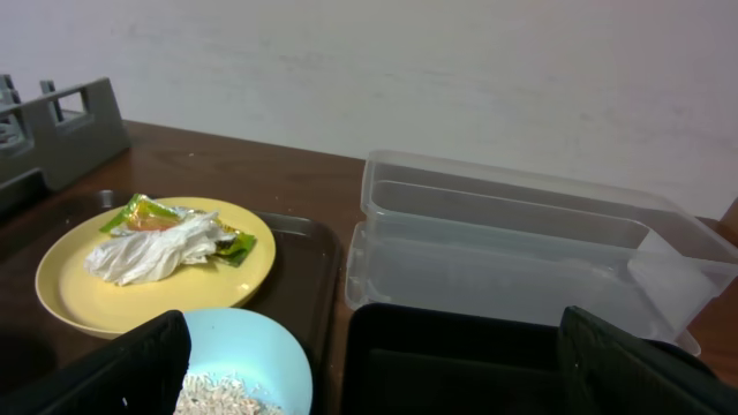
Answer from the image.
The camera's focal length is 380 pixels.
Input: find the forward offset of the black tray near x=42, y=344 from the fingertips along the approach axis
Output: 12.2 centimetres
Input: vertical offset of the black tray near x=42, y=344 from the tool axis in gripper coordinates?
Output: down by 12.4 centimetres
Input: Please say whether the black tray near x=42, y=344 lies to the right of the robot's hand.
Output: no
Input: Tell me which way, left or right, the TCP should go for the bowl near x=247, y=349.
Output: left
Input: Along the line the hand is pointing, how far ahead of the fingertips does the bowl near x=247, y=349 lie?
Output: 11.7 centimetres
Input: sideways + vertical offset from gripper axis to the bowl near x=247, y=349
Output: left by 8.1 centimetres, down by 12.3 centimetres
